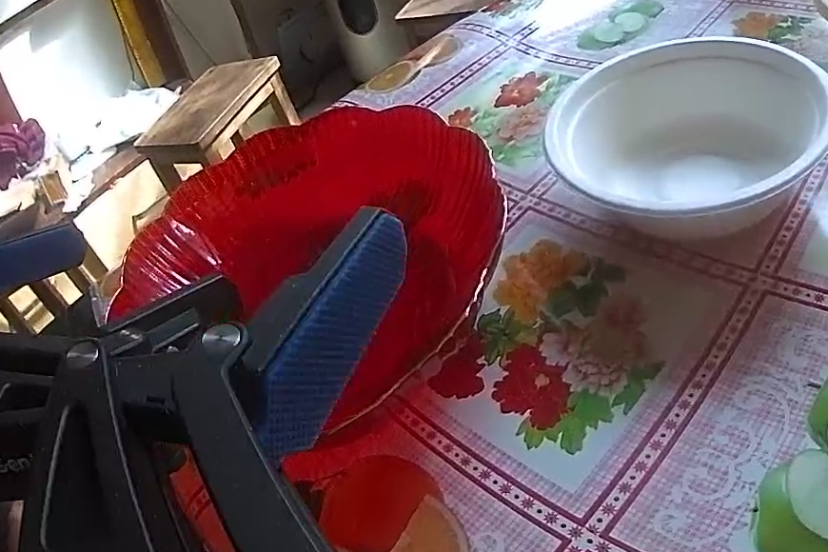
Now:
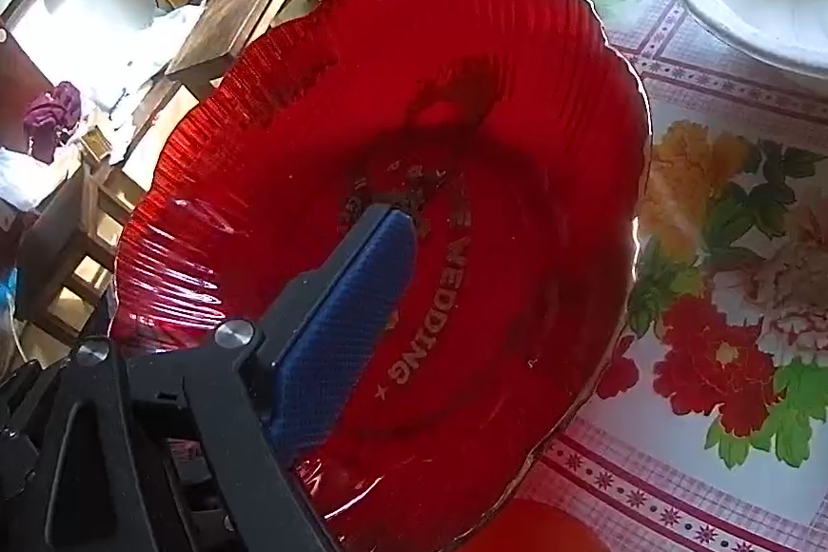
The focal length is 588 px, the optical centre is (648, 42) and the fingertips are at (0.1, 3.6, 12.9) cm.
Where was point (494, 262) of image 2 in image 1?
[406, 312]
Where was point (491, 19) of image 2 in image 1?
[430, 155]
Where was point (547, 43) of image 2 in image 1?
[462, 178]
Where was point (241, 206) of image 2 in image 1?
[228, 249]
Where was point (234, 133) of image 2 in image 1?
[231, 195]
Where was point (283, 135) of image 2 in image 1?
[266, 207]
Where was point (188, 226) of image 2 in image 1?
[183, 254]
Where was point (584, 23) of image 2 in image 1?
[485, 168]
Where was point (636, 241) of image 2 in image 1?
[498, 308]
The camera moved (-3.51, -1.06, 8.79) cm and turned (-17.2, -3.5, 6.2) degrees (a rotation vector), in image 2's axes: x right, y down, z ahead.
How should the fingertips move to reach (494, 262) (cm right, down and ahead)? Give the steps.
Match in image 1: (406, 312)
Lens distortion: too large to triangulate
Depth by eye ≈ 16.0 cm
Right of the camera ≈ -4.5 cm
Down from the camera ≈ 6.5 cm
Offset = (right, down, depth) - fingertips = (-4.5, 6.5, 16.0) - (0.1, 3.6, 12.9) = (-4.6, 2.9, 3.1) cm
If I closed now, would that point be between the fingertips? no
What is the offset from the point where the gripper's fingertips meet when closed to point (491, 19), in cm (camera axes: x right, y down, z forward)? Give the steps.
Match in image 1: (430, 155)
Lens distortion: too large to triangulate
Depth by eye ≈ 19.4 cm
Right of the camera = (x - centre x) · depth / focal length = (491 - 648) · 19.4 / 588 = -5.2 cm
Down from the camera = (y - centre y) · depth / focal length = (19 - 42) · 19.4 / 588 = -0.8 cm
Offset = (right, down, depth) - fingertips = (-5.2, -0.8, 19.4) - (0.1, 3.6, 12.9) = (-5.3, -4.4, 6.5) cm
If I closed now, would that point be between the fingertips? no
